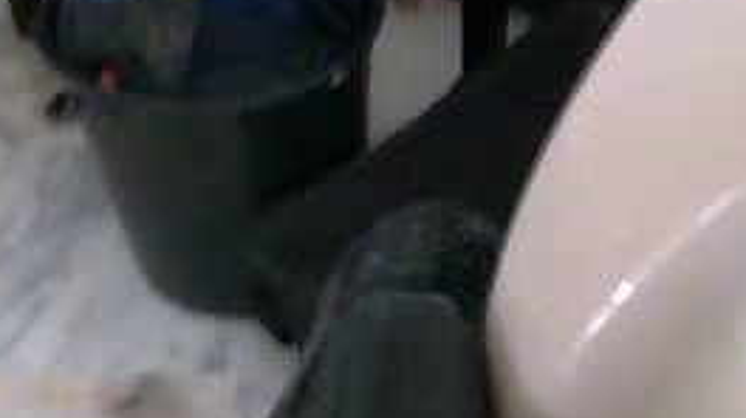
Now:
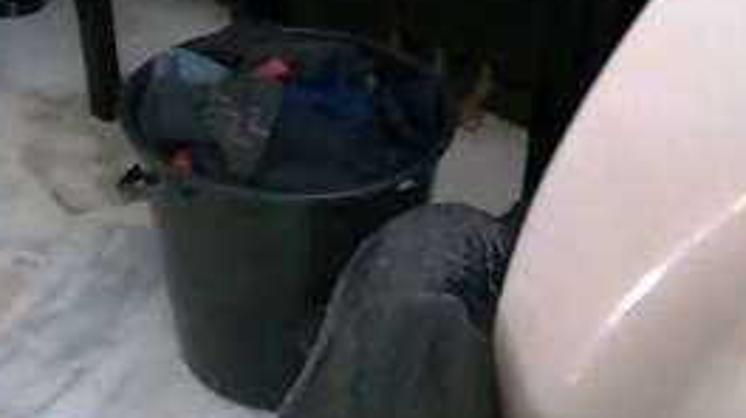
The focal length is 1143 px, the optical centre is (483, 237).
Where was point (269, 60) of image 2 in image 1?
out of view
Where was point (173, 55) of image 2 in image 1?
out of view
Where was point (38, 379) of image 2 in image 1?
out of view
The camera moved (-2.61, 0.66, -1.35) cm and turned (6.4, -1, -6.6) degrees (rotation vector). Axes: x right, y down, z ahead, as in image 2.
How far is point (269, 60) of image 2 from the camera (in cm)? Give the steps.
Match in image 1: out of view, so can't triangulate
Estimated depth ≈ 101.1 cm
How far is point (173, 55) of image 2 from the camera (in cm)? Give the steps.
Match in image 1: out of view, so can't triangulate
Estimated depth ≈ 102.6 cm
